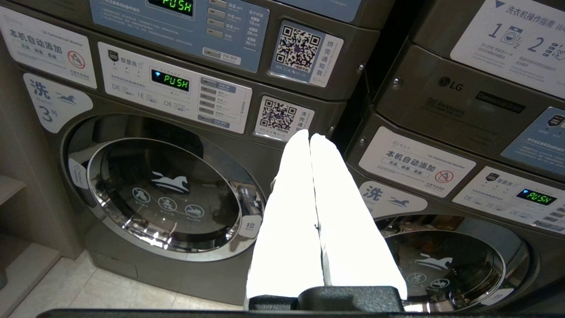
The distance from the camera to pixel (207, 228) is 34 inches.
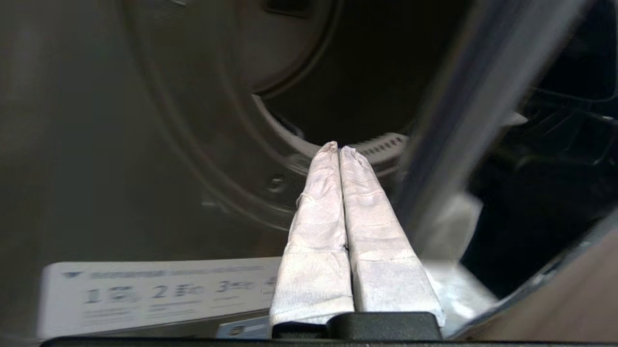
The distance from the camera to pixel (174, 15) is 9 inches.
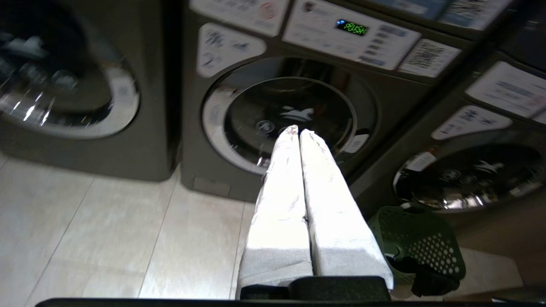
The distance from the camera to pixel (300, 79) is 29 inches.
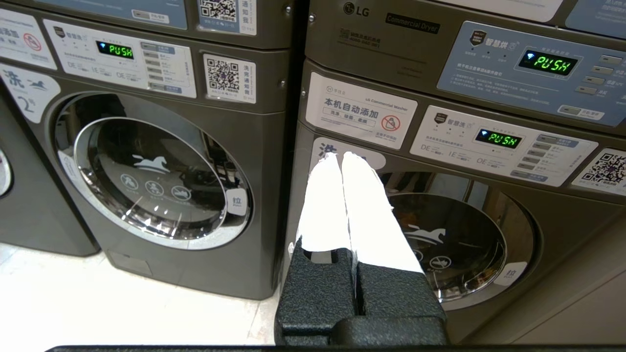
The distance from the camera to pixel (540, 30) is 17 inches.
